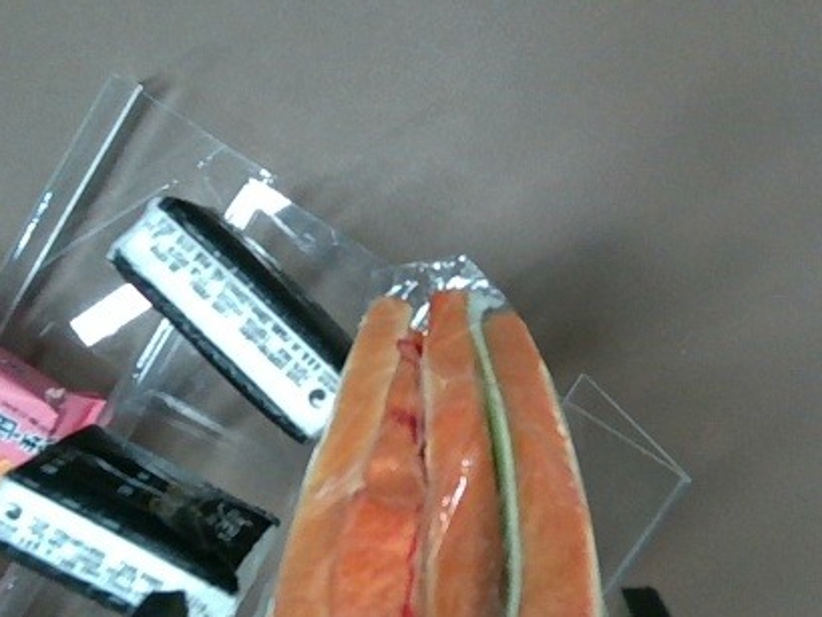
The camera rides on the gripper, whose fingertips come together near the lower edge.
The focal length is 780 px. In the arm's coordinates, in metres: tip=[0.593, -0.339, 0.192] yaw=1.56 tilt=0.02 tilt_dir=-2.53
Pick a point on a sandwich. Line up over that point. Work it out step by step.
Sandwich: pixel (441, 535)
Where the gripper would land: (410, 600)
Error right in the picture: about 0.009 m
Error up in the picture: about 0.024 m
Picture right, in the arm's axes = (cos(yaw), sin(yaw)) = (cos(1.56), sin(1.56)) = (0.011, 1.000)
Picture up, in the arm's axes = (-sin(yaw), cos(yaw)) = (-1.000, 0.011)
Move = error right * picture right + error up * picture up = 0.009 * (0.011, 1.000) + 0.024 * (-1.000, 0.011) = (-0.024, 0.009) m
New position = tip + move = (0.593, -0.339) + (-0.024, 0.009) = (0.569, -0.330) m
Distance to move = sqrt((-0.024)^2 + 0.009^2) = 0.026 m
Lined up to begin with (within 0.02 m)? 0.026 >= 0.02, so no
